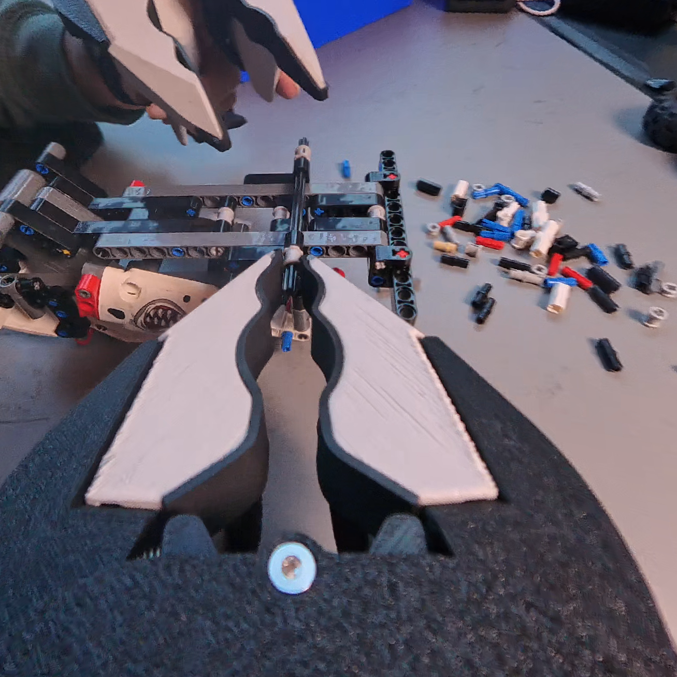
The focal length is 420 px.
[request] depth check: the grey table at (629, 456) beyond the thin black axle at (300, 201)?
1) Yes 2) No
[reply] 1
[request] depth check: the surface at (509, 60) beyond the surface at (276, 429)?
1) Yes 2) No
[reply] 1
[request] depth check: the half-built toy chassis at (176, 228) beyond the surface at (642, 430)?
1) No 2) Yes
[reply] 1
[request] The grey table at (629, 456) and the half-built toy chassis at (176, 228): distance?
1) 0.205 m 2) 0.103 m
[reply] 1
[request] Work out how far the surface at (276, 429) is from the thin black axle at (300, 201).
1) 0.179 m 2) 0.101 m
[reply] 2
